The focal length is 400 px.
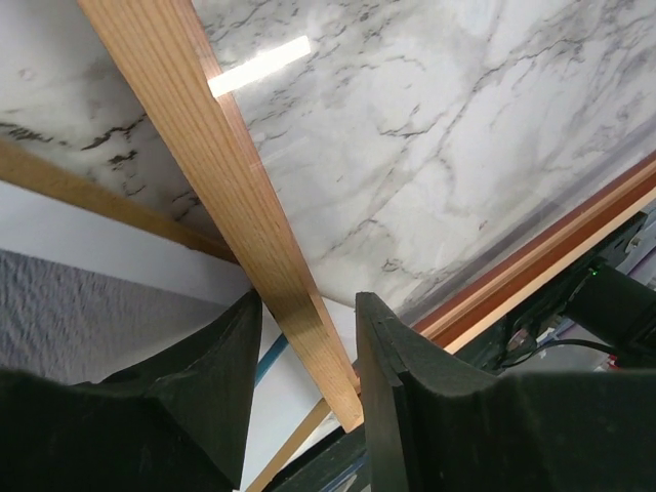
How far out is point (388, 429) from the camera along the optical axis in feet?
0.243

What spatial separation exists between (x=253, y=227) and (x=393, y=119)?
70 mm

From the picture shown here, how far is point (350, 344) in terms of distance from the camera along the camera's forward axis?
21.5cm

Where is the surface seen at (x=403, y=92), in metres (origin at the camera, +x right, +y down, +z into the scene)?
(0.026, -0.057, 0.144)

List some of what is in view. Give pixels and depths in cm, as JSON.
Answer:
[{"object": "rail", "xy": [231, 174], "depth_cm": 10.2}]

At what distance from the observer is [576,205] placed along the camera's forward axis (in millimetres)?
299

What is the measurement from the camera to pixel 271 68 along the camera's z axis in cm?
11.2

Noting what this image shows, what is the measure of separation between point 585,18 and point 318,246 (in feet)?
0.531

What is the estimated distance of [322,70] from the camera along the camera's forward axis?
12.1 cm

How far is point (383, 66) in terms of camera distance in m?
0.133

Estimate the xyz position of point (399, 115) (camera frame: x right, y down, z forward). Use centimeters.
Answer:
(2.6, -5.1, 14.9)

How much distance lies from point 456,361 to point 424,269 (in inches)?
5.57

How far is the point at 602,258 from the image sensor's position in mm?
382

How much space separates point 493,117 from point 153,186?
0.491 ft

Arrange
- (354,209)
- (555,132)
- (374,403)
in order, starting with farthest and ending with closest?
(555,132) > (354,209) > (374,403)

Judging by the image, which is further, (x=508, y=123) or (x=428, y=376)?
(x=508, y=123)

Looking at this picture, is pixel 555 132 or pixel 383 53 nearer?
pixel 383 53

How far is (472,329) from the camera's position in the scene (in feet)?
0.809
